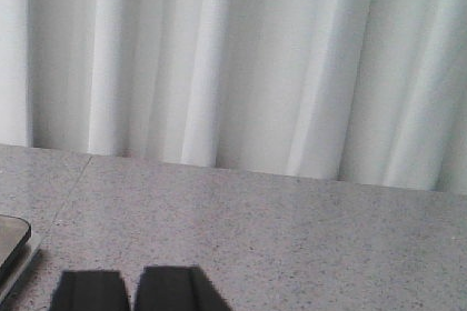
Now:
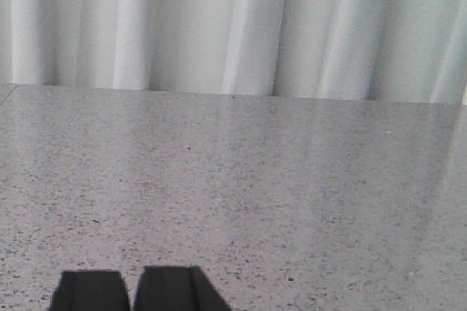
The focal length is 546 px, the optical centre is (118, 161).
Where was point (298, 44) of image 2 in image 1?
[366, 132]
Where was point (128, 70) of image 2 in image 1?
[196, 147]
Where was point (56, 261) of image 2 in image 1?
out of view
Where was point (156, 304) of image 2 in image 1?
on the gripper
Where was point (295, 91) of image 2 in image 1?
[361, 176]
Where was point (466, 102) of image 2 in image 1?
out of view
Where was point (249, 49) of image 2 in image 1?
[316, 135]
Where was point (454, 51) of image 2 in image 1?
out of view
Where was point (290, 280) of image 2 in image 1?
out of view
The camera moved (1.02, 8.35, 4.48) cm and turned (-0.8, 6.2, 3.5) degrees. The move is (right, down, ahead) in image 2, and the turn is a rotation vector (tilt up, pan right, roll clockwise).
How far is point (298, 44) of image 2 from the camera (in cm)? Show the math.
Same point in image 1: (366, 132)
Lens distortion: small
Corrected for the turn = (366, 132) rotated by (0.8, -6.2, -3.5) degrees = (296, 113)
Parallax in y = 113 − 44 = 69 px
Pixels from centre = 113 − 161 = -48 px
Depth = (focal length × move down − pixels from centre × move ahead) ÷ parallax = (546 × 8.35 − (-48) × 4.48) ÷ 69 = (4559.1 − (-215.04)) ÷ 69 = 4774.14 ÷ 69 = 69.2 cm
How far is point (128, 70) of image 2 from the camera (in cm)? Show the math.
Same point in image 1: (196, 147)
Lens distortion: small
Corrected for the turn = (196, 147) rotated by (0.8, -6.2, -3.5) degrees = (135, 137)
Parallax in y = 137 − 70 = 67 px
Pixels from centre = 137 − 161 = -24 px
Depth = (focal length × move down − pixels from centre × move ahead) ÷ parallax = (546 × 8.35 − (-24) × 4.48) ÷ 67 = (4559.1 − (-107.52)) ÷ 67 = 4666.62 ÷ 67 = 69.7 cm
